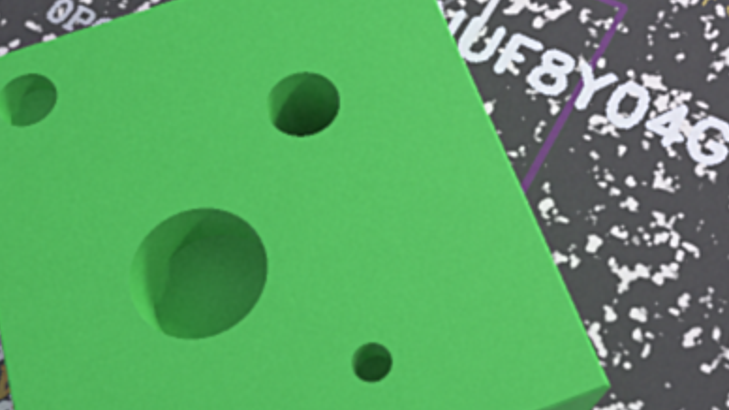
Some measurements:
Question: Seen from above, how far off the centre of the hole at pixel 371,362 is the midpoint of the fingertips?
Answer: roughly 2.3 centimetres

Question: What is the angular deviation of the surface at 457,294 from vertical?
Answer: roughly 90°

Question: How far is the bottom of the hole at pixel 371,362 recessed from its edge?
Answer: roughly 0.9 centimetres

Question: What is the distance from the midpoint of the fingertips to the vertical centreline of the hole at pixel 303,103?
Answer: roughly 7.1 centimetres

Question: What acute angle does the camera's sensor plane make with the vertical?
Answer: roughly 65°

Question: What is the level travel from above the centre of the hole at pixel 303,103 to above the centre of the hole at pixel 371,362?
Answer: roughly 4.8 centimetres

